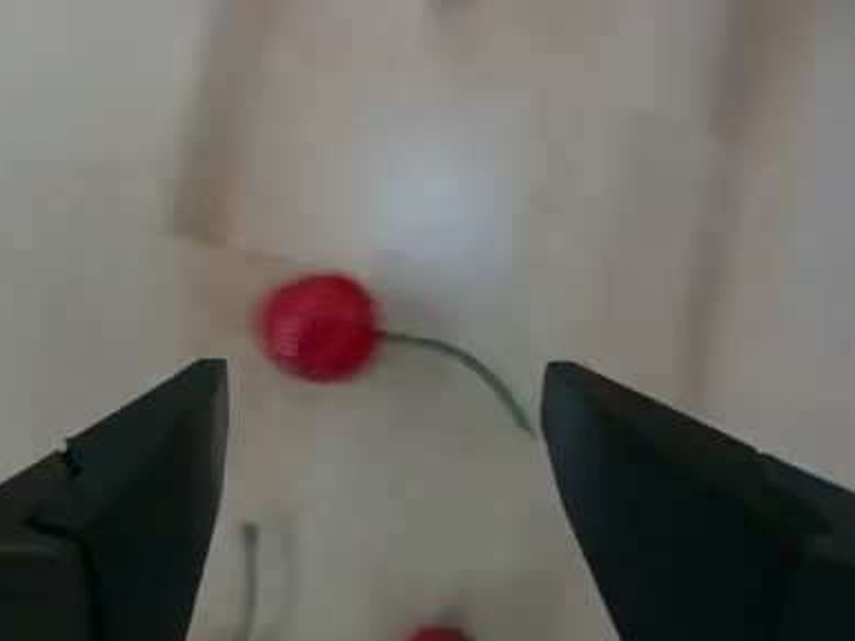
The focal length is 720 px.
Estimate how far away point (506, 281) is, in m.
0.16
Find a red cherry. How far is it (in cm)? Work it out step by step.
Pixel: (323, 323)
Opposite edges: (257, 328), (379, 328)
Span in the image = 379 − 257 = 122 px
Real span ≈ 2.4 cm
Distance = focal length × real span / span in the image = 720 × 2.4 / 122 = 14.2 cm
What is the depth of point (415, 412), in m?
0.16
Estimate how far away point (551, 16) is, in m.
0.16
